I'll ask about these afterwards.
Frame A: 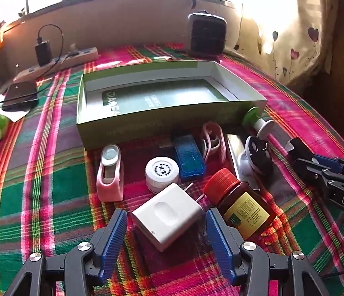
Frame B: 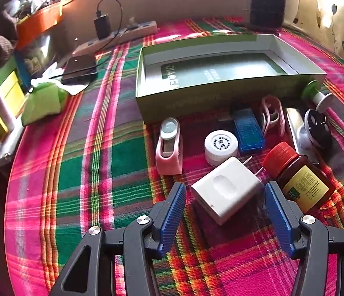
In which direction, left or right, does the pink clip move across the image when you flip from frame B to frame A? left
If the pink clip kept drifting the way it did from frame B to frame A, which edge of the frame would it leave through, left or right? left
